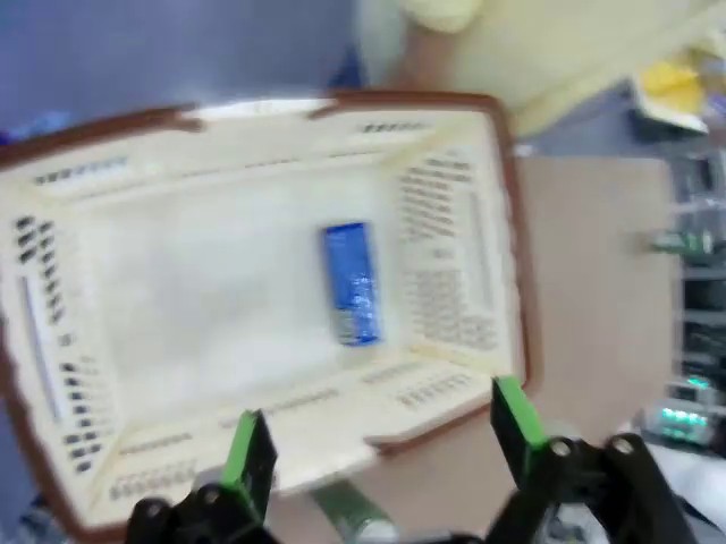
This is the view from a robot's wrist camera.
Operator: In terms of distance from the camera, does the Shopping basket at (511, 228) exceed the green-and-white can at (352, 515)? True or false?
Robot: False
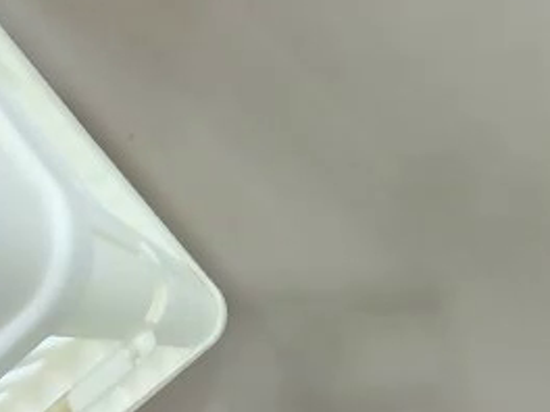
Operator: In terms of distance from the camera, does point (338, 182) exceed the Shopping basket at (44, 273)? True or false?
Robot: True
